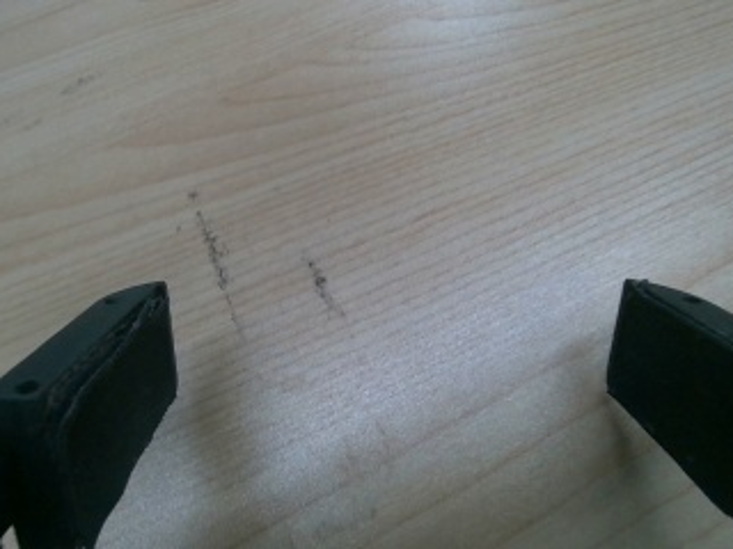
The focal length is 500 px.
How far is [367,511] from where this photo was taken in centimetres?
9.5

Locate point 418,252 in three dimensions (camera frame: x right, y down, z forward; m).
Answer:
(0.012, -0.005, 0.117)

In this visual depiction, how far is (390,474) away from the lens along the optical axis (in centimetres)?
9.8

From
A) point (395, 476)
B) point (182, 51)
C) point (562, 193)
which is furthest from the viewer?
point (182, 51)

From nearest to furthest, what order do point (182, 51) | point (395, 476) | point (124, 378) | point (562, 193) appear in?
point (124, 378) → point (395, 476) → point (562, 193) → point (182, 51)

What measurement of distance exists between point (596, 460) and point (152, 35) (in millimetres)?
165

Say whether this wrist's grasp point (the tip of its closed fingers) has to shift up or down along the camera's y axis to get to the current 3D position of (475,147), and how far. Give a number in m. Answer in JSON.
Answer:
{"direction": "up", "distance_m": 0.039}

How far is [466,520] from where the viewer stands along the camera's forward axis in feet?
0.310

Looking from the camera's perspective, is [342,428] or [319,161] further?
[319,161]

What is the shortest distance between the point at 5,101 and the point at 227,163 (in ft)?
0.248

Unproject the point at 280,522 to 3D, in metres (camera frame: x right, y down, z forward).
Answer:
(-0.017, 0.048, 0.095)

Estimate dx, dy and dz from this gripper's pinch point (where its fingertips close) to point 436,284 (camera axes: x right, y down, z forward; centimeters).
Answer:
(1.2, -0.4, 0.1)

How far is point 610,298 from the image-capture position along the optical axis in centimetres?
11.2

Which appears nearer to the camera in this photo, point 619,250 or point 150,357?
point 150,357

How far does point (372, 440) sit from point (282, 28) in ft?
0.399

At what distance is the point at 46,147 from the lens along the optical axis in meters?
0.133

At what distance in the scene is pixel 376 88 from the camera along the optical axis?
13.8cm

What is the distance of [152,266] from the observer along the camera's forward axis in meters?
0.118

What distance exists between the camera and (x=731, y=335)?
2.76 inches

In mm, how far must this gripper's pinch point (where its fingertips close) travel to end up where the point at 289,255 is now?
25

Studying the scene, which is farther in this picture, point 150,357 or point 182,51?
point 182,51

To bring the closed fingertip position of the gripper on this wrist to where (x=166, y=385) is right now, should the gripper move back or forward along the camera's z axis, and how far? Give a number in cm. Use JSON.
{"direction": "back", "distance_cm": 2.5}

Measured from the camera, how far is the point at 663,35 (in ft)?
0.468

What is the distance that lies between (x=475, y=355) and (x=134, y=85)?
12.2cm

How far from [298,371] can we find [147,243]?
0.167ft

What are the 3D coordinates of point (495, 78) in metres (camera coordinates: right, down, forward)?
(0.035, -0.054, 0.138)

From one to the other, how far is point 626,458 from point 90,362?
97 millimetres
